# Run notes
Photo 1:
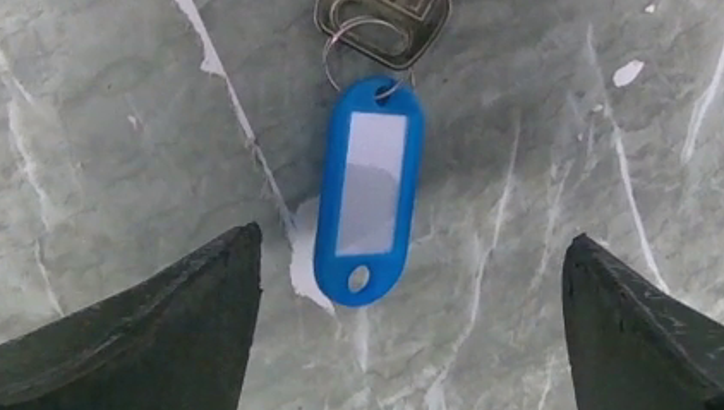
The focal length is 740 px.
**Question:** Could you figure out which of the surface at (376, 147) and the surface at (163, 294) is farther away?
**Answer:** the surface at (376, 147)

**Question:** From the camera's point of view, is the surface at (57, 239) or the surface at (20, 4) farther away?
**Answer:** the surface at (57, 239)

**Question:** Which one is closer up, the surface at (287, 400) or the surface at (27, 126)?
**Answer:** the surface at (27, 126)

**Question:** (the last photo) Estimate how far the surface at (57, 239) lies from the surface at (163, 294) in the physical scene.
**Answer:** 5.9 centimeters

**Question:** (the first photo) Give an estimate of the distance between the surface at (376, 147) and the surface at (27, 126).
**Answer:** 6.6 centimeters

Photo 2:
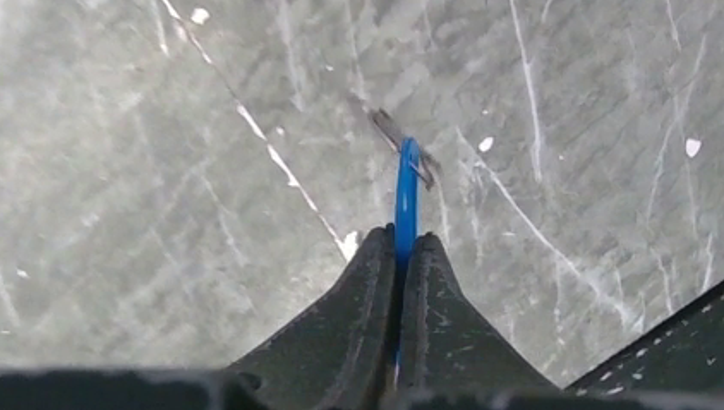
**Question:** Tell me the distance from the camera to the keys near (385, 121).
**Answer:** 34.6 centimeters

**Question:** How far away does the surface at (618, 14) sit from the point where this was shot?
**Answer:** 33.9 centimeters

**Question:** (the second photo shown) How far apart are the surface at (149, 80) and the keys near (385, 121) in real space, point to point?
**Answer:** 10.6 centimeters

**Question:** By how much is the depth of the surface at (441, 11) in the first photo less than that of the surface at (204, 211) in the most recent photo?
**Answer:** 20.5 centimeters

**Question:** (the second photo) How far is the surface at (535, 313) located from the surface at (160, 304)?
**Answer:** 18.3 centimeters

